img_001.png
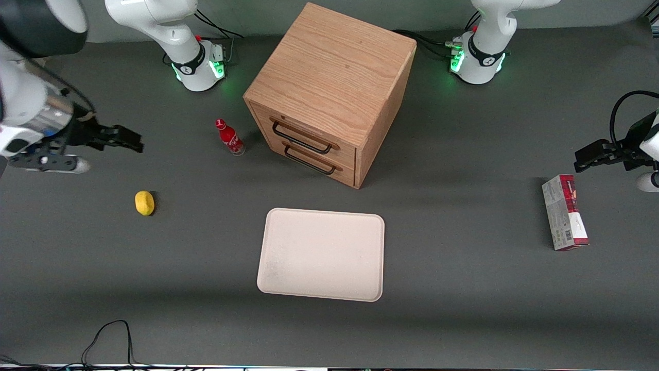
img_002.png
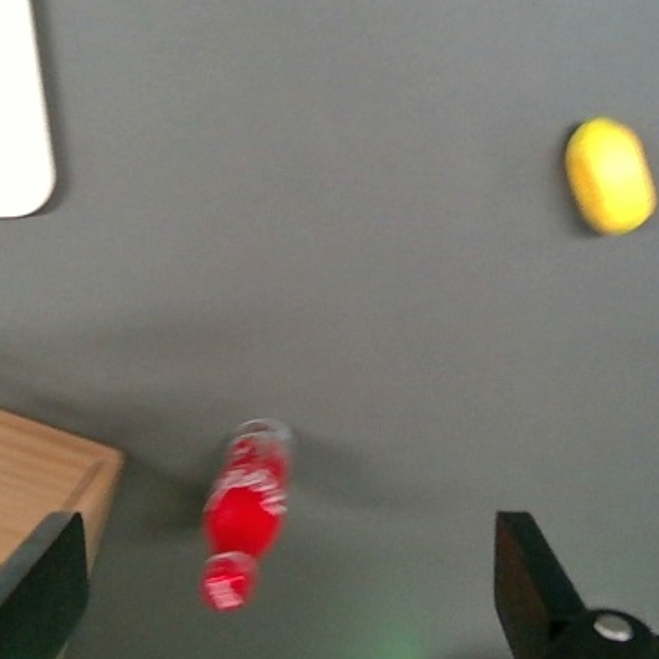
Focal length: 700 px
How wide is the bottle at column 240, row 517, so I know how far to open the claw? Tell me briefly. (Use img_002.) 55mm or so.
